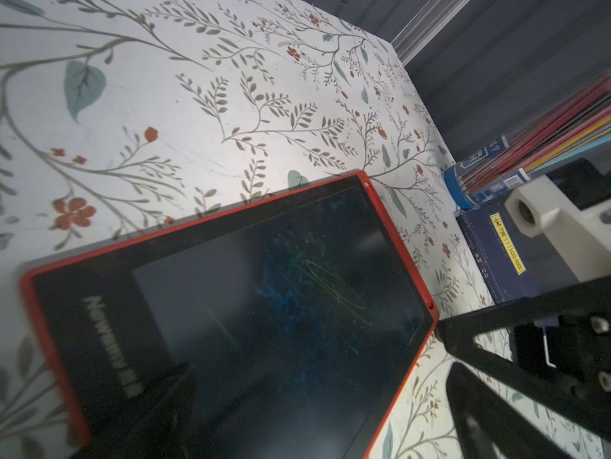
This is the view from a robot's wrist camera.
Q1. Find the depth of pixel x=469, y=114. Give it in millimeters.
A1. 464 mm.

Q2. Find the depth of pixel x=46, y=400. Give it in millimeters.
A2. 84 mm.

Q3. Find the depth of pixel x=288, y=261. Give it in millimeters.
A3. 150 mm.

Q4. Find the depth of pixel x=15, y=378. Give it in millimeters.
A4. 82 mm.

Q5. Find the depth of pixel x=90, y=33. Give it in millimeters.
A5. 135 mm.

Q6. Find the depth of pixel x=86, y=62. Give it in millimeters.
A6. 128 mm.

